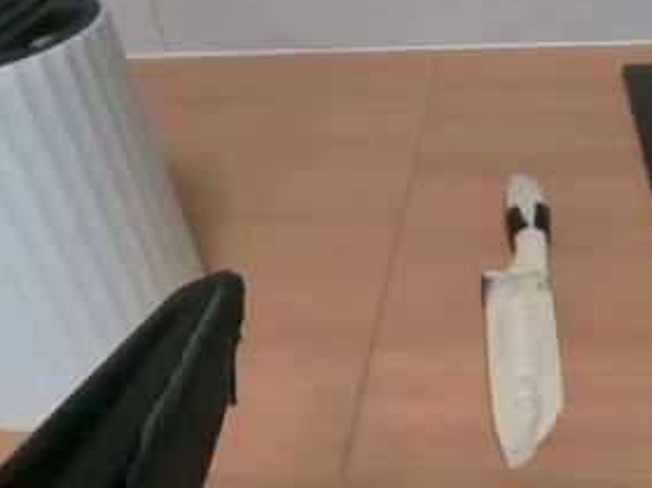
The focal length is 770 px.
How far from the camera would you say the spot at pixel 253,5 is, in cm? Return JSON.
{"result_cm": 89.5}
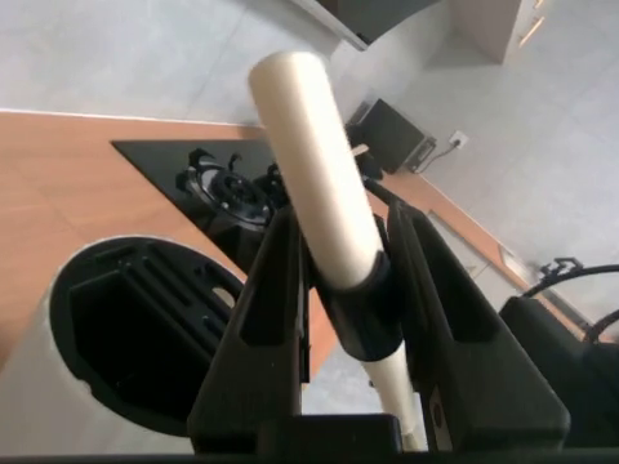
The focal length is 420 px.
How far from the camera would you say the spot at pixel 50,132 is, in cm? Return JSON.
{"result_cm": 59.4}
